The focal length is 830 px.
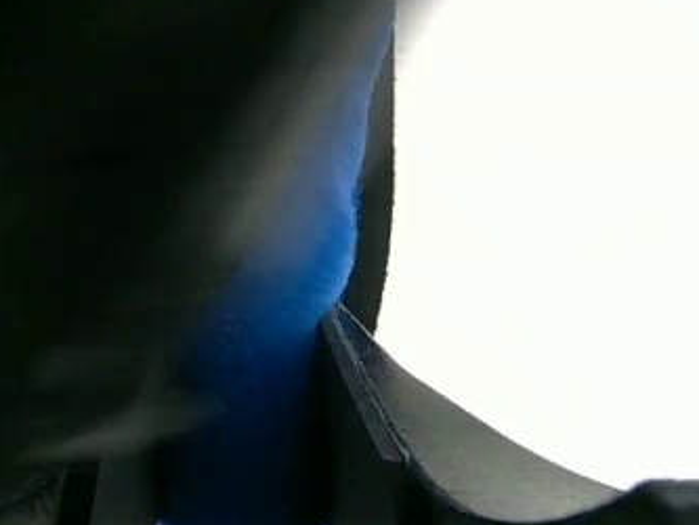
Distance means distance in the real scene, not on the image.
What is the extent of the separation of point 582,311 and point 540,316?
0.012 m

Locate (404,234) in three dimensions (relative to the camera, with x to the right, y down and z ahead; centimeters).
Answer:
(1.2, -0.7, 19.3)

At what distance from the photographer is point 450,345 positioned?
0.204 meters

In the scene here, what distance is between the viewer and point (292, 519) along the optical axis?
11.8 centimetres

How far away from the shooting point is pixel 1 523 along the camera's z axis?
0.159 feet

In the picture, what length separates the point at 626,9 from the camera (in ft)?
0.668

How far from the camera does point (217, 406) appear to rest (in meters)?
0.113

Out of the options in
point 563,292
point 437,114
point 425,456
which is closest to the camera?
point 425,456

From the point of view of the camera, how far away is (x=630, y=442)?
0.751 ft

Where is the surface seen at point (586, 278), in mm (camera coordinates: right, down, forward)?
(58, 4, 214)

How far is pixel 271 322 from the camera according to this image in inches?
4.58

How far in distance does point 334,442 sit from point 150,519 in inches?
1.14

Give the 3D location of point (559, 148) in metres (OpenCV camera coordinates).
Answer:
(0.050, -0.028, 0.204)

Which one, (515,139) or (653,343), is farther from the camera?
(653,343)

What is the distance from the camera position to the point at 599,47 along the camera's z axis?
20.3 centimetres

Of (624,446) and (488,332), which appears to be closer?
(488,332)

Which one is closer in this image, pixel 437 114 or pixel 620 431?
pixel 437 114

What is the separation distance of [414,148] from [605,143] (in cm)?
5.1

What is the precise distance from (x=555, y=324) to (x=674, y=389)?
0.043 meters

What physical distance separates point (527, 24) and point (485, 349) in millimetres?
78

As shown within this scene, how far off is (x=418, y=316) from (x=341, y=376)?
0.298ft

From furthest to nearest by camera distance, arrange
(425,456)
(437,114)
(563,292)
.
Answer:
(563,292), (437,114), (425,456)

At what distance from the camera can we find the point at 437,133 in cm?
19.2
